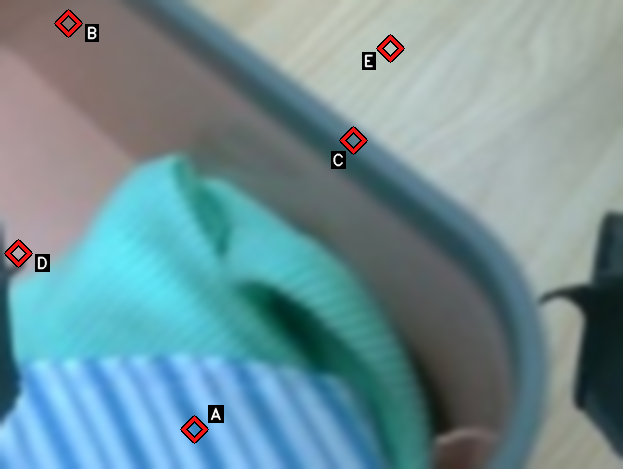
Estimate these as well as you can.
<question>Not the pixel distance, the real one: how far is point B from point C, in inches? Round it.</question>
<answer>5 inches.</answer>
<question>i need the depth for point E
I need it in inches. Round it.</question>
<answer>12 inches.</answer>
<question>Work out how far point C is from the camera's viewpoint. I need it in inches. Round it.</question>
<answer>7 inches.</answer>
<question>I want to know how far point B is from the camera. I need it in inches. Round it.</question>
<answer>10 inches.</answer>
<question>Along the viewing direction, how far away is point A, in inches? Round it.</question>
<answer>8 inches.</answer>
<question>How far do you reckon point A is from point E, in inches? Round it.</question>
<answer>6 inches.</answer>
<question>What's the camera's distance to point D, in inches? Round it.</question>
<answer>11 inches.</answer>
